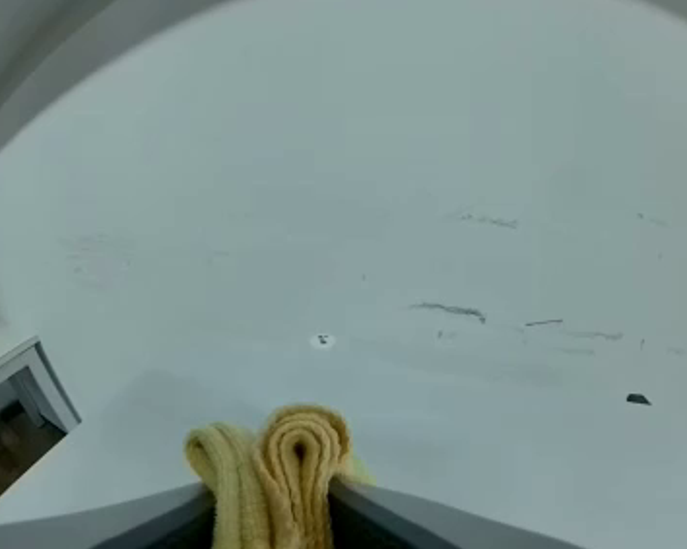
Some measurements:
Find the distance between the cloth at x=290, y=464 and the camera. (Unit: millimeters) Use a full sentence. The distance from the camera to the cloth at x=290, y=464 is 80 millimetres.
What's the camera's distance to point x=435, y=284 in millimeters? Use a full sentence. The picture puts point x=435, y=284 at a depth of 318 millimetres.
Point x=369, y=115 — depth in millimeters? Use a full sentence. The z-distance from the camera to point x=369, y=115 is 286 millimetres.
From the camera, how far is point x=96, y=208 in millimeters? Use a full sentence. The distance between the lens and point x=96, y=208 is 409 millimetres.
